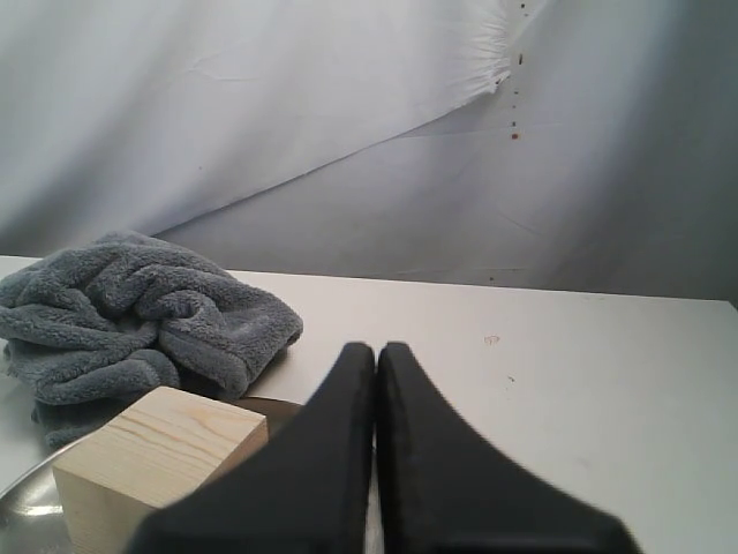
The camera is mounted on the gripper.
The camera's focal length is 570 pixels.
Report the depth value at the plate at pixel (23, 499). Tell me briefly. Somewhere near 36.9 centimetres.
Find which of the spot at pixel (277, 473) and the spot at pixel (30, 275) lies farther from the camera. Tell me briefly. The spot at pixel (30, 275), I'd say.
Let me know whether the wooden cube at pixel (157, 462) is farther from the camera than 48 centimetres. Return a boolean. False
The spot at pixel (411, 50) vs the spot at pixel (57, 464), which is nearer the lens? Tell me briefly. Closer: the spot at pixel (57, 464)
I'd like the distance from the camera to the spot at pixel (558, 119). Answer in a sentence. The depth is 77.6 centimetres.
